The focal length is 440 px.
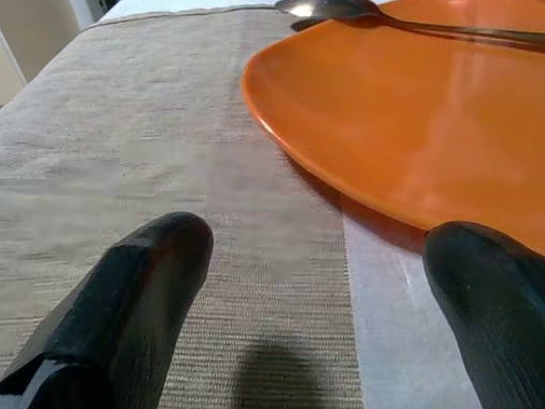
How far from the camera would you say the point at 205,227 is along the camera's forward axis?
10.9 centimetres

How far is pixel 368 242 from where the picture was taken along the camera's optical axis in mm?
134

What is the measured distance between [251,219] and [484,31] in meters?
0.181

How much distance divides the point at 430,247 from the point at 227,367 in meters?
0.057

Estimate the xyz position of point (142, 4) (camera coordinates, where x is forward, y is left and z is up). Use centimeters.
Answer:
(34.9, 10.6, 16.4)

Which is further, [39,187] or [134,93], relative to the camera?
[134,93]

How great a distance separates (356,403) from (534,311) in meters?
0.049

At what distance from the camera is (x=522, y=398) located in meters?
0.068

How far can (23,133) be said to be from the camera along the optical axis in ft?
0.659

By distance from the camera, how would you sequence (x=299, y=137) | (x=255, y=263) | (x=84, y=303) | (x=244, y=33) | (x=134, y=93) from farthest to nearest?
(x=244, y=33)
(x=134, y=93)
(x=299, y=137)
(x=255, y=263)
(x=84, y=303)

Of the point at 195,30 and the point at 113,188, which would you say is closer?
the point at 113,188

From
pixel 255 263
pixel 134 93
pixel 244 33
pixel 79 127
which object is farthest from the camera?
pixel 244 33

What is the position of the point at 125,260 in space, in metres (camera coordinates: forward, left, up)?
(0.076, 0.026, -0.010)

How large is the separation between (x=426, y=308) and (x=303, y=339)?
3.4cm

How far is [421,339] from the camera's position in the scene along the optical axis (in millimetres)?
109

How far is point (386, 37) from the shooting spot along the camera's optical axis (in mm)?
239

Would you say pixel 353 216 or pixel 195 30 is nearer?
pixel 353 216

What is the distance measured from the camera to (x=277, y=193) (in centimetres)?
15.5

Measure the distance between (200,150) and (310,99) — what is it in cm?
5.4

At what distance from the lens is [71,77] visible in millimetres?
247

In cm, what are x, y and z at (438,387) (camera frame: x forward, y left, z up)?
(9.9, -3.8, -4.2)

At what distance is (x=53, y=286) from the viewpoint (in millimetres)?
130
